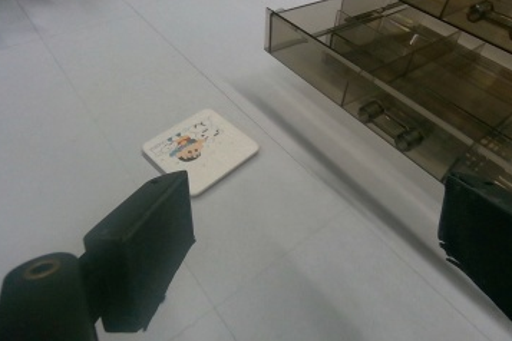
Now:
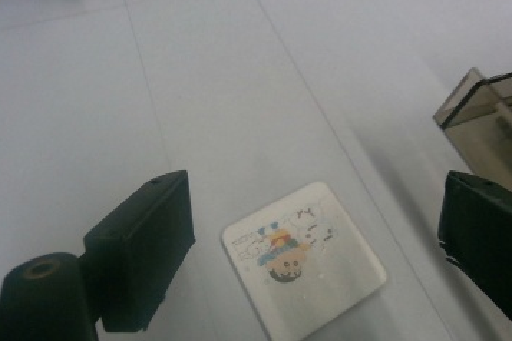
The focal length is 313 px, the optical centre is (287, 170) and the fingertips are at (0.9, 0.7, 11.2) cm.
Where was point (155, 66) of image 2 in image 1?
[74, 70]
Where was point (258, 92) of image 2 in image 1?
[157, 72]
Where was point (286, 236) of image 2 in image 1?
[187, 138]
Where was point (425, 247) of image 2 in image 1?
[283, 129]
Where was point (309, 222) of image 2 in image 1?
[202, 129]
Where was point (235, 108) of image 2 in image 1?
[141, 83]
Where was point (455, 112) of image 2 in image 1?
[270, 37]
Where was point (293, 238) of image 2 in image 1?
[192, 138]
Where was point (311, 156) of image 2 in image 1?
[199, 97]
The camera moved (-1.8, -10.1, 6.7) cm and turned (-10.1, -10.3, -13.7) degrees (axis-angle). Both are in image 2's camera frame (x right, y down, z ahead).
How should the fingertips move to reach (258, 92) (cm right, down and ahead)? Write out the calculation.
In image 1: (157, 72)
Lens distortion: small
Without the rotation = (157, 72) rotated by (10.1, 10.3, 13.7) degrees = (245, -9)
Disparity in y = -9 - 92 = -101 px
Pixels from centre = -9 - 170 = -179 px
Depth = (focal length * move down - pixels from centre * move ahead) / disparity = (313 * (-10.1) - (-179) * 6.7) / (-101) = (-3161.3 - (-1199.3)) / (-101) = -1962 / (-101) = 19.4 cm
Right of the camera = (x - centre x) * depth / focal length = (258 - 287) * 19.4 / 313 = -1.8 cm
Down from the camera = (y - centre y) * depth / focal length = (92 - 170) * 19.4 / 313 = -4.8 cm
Offset = (right, down, depth) - fingertips = (-1.8, -4.8, 19.4) - (0.9, 0.7, 11.2) = (-2.7, -5.5, 8.2) cm
Would closing now pinch that exact spot? no
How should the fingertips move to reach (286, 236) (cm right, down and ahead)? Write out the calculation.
In image 1: (187, 138)
Lens distortion: small
Without the rotation = (187, 138) rotated by (10.1, 10.3, 13.7) degrees = (260, 67)
Disparity in y = 67 - 236 = -169 px
Pixels from centre = 67 - 170 = -103 px
Depth = (focal length * move down - pixels from centre * move ahead) / disparity = (313 * (-10.1) - (-103) * 6.7) / (-169) = (-3161.3 - (-690.1)) / (-169) = -2471.2 / (-169) = 14.6 cm
Right of the camera = (x - centre x) * depth / focal length = (286 - 287) * 14.6 / 313 = 0.0 cm
Down from the camera = (y - centre y) * depth / focal length = (236 - 170) * 14.6 / 313 = 3.1 cm
Offset = (right, down, depth) - fingertips = (0.0, 3.1, 14.6) - (0.9, 0.7, 11.2) = (-0.9, 2.4, 3.4) cm
Would closing now pinch that exact spot? no
